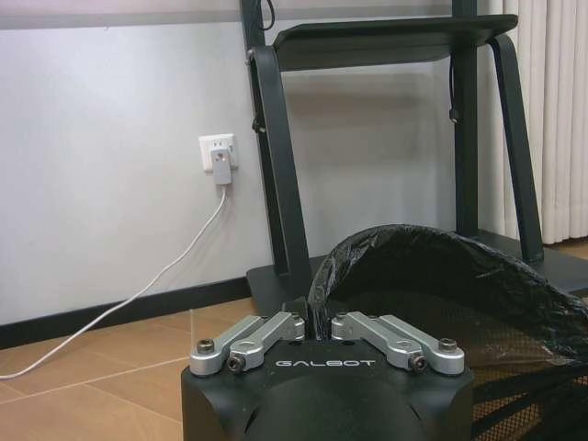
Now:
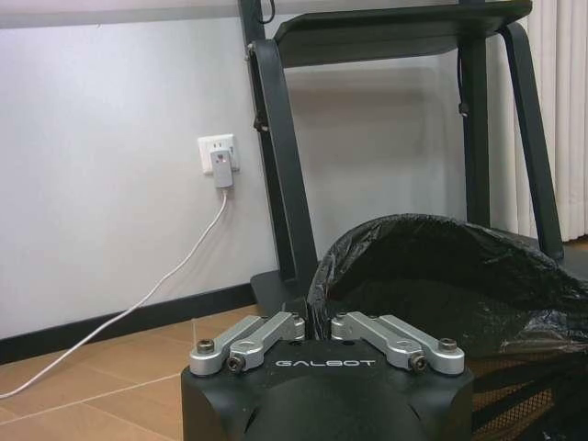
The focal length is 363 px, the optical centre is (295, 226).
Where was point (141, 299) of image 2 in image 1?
[141, 289]
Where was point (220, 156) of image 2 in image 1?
[219, 155]
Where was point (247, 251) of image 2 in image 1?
[244, 246]
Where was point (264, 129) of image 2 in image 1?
[261, 130]
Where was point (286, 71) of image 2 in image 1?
[284, 75]
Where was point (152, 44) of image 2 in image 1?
[157, 46]
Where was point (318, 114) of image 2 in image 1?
[315, 116]
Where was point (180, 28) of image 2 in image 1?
[184, 31]
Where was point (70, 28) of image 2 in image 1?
[79, 29]
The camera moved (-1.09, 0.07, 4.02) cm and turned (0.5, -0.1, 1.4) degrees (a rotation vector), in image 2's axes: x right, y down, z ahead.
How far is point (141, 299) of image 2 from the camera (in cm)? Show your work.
In image 1: (141, 289)
Lens distortion: small
With the camera's turn undone = (141, 289) rotated by (-0.5, 0.1, -1.4) degrees = (143, 296)
Parallax in y = 296 − 299 = -3 px, too small to triangulate
Estimated depth ≈ 86.6 cm
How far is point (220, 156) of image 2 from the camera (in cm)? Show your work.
In image 1: (219, 155)
Lens distortion: small
With the camera's turn undone = (219, 155) rotated by (-0.5, 0.1, -1.4) degrees = (218, 160)
Parallax in y = 160 − 156 = 4 px, too small to triangulate
Estimated depth ≈ 83.0 cm
